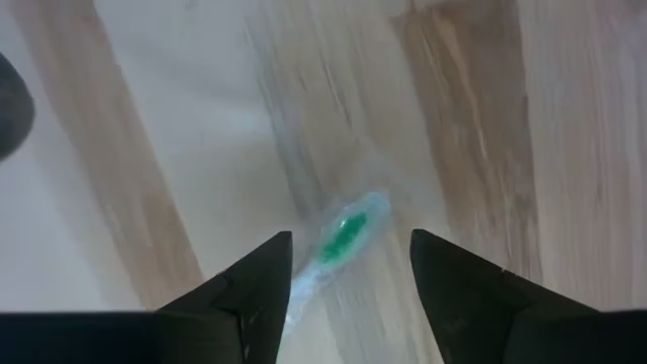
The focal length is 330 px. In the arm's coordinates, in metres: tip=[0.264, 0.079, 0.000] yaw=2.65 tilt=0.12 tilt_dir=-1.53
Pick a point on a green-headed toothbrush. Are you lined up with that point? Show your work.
Green-headed toothbrush: pixel (344, 235)
Spot straight below the gripper: (355, 227)
Gap right in the image ≈ -0.004 m
Gap up in the image ≈ -0.003 m
Image right, in the arm's axes = (cos(yaw), sin(yaw)) = (cos(2.65), sin(2.65)) = (-0.882, 0.472)
Image up, in the arm's axes = (-sin(yaw), cos(yaw)) = (-0.472, -0.882)
Move = gap right × image right + gap up × image up = -0.004 × (-0.882, 0.472) + (-0.003) × (-0.472, -0.882) = (0.005, 0.001) m
Target = tip + move = (0.264, 0.079) + (0.005, 0.001) = (0.269, 0.080) m
Length of the move = √(0.005² + 0.001²) = 0.005 m
Lined up (within 0.02 m)? 0.005 < 0.02, so yes
